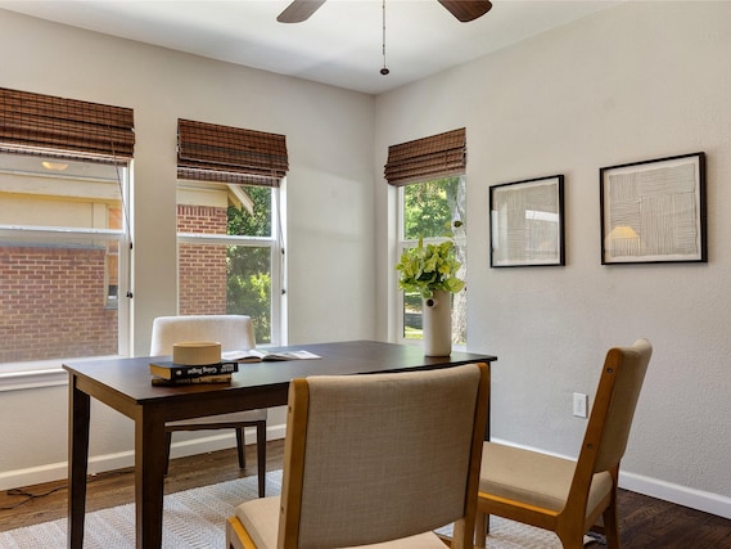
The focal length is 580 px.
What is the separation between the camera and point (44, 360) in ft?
9.94

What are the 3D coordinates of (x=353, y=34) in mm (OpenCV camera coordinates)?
(-65, -1332, 3224)

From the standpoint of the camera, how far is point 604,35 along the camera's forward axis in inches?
118

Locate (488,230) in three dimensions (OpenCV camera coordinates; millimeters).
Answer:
(745, -265, 3548)

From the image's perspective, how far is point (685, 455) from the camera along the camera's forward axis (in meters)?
2.70

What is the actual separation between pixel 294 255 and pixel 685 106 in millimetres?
2364

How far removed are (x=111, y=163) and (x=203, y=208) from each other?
0.60 meters

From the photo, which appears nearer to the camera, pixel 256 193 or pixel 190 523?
pixel 190 523

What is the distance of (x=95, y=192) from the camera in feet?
10.5

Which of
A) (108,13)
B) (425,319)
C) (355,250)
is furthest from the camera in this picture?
(355,250)

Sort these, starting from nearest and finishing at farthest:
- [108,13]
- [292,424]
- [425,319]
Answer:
[292,424], [425,319], [108,13]

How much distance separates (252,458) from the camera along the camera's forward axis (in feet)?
11.2

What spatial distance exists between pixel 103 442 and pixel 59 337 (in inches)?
24.6

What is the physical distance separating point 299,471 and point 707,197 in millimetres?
2370

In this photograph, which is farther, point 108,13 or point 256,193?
point 256,193

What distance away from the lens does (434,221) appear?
4028mm

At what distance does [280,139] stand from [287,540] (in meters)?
3.11

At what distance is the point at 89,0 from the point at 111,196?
1.00 meters

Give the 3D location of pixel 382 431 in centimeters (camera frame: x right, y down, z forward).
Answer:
(3, 30, 110)

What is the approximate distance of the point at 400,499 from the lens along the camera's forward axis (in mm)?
1150

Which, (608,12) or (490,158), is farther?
(490,158)

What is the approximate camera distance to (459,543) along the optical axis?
1.28 metres

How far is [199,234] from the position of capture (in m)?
3.57
